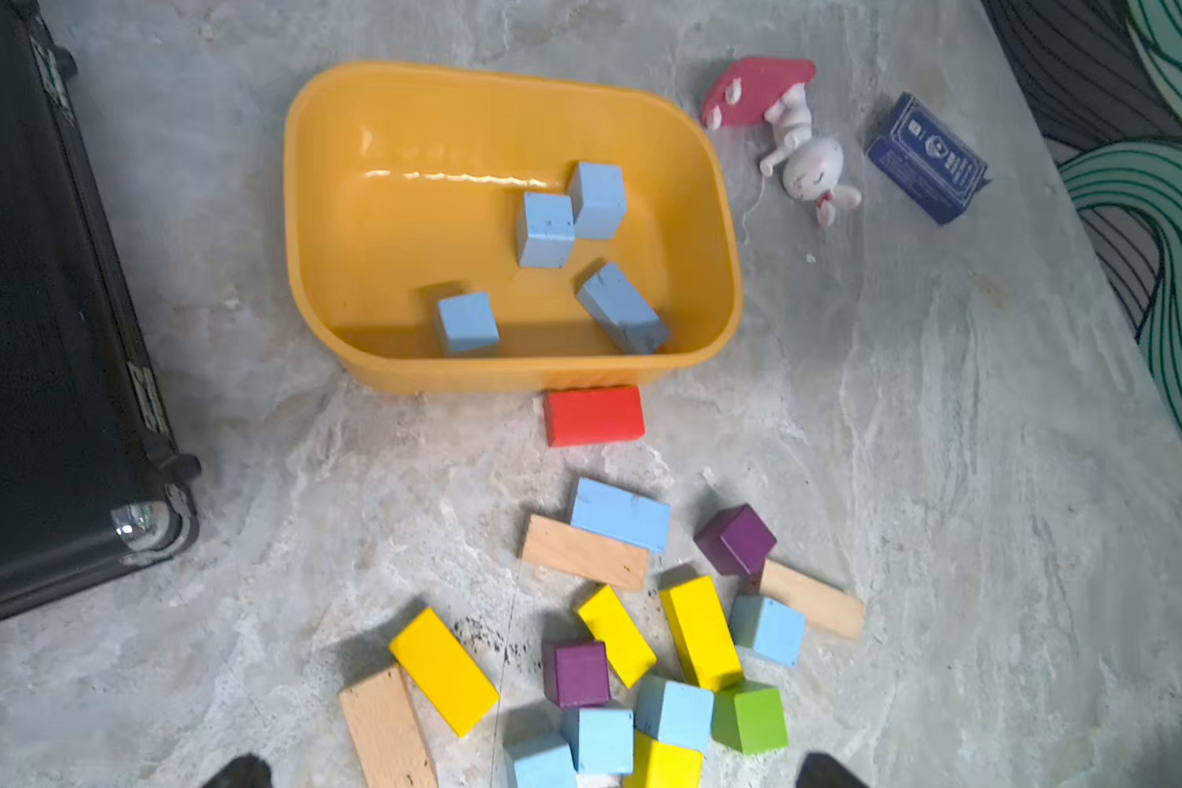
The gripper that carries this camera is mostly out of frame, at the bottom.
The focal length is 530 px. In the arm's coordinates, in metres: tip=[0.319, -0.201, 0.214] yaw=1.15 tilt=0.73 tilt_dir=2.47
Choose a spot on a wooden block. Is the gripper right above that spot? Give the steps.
Wooden block: pixel (376, 701)
Going straight down, the gripper lands at: (452, 663)
Offset right in the picture ≈ -0.036 m
Offset up in the picture ≈ -0.014 m
Picture right, in the arm's axes = (cos(yaw), sin(yaw)) = (cos(1.15), sin(1.15)) = (0.408, 0.913)
Picture up, in the arm's axes = (-sin(yaw), cos(yaw)) = (-0.913, 0.408)
Move = offset right · picture right + offset up · picture up = -0.036 · (0.408, 0.913) + (-0.014) · (-0.913, 0.408) = (-0.002, -0.039) m
Target = tip + move = (0.319, -0.201) + (-0.002, -0.039) = (0.317, -0.240) m
Length of the move = √((-0.002)² + (-0.039)²) = 0.039 m
Lined up (within 0.02 m)? 0.039 ≥ 0.02, so no
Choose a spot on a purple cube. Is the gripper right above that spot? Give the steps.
Purple cube: pixel (736, 540)
Going straight down, the gripper lands at: (452, 663)
Offset right in the picture ≈ 0.165 m
Offset up in the picture ≈ 0.062 m
Picture right, in the arm's axes = (cos(yaw), sin(yaw)) = (cos(1.15), sin(1.15)) = (0.408, 0.913)
Picture up, in the arm's axes = (-sin(yaw), cos(yaw)) = (-0.913, 0.408)
Move = offset right · picture right + offset up · picture up = 0.165 · (0.408, 0.913) + 0.062 · (-0.913, 0.408) = (0.011, 0.176) m
Target = tip + move = (0.319, -0.201) + (0.011, 0.176) = (0.330, -0.025) m
Length of the move = √(0.011² + 0.176²) = 0.176 m
Lined up (within 0.02 m)? 0.176 ≥ 0.02, so no
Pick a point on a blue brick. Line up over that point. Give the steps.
Blue brick: pixel (616, 514)
Going straight down, the gripper lands at: (452, 663)
Offset right in the picture ≈ 0.095 m
Offset up in the picture ≈ 0.076 m
Picture right, in the arm's axes = (cos(yaw), sin(yaw)) = (cos(1.15), sin(1.15)) = (0.408, 0.913)
Picture up, in the arm's axes = (-sin(yaw), cos(yaw)) = (-0.913, 0.408)
Move = offset right · picture right + offset up · picture up = 0.095 · (0.408, 0.913) + 0.076 · (-0.913, 0.408) = (-0.031, 0.118) m
Target = tip + move = (0.319, -0.201) + (-0.031, 0.118) = (0.288, -0.083) m
Length of the move = √((-0.031)² + 0.118²) = 0.122 m
Lined up to begin with (within 0.02 m)? 0.122 ≥ 0.02, so no
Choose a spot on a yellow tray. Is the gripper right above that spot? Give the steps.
Yellow tray: pixel (417, 148)
Going straight down, the gripper lands at: (452, 663)
Offset right in the picture ≈ -0.031 m
Offset up in the picture ≈ 0.289 m
Picture right, in the arm's axes = (cos(yaw), sin(yaw)) = (cos(1.15), sin(1.15)) = (0.408, 0.913)
Picture up, in the arm's axes = (-sin(yaw), cos(yaw)) = (-0.913, 0.408)
Move = offset right · picture right + offset up · picture up = -0.031 · (0.408, 0.913) + 0.289 · (-0.913, 0.408) = (-0.277, 0.090) m
Target = tip + move = (0.319, -0.201) + (-0.277, 0.090) = (0.042, -0.111) m
Length of the move = √((-0.277)² + 0.090²) = 0.291 m
Lined up (within 0.02 m)? 0.291 ≥ 0.02, so no
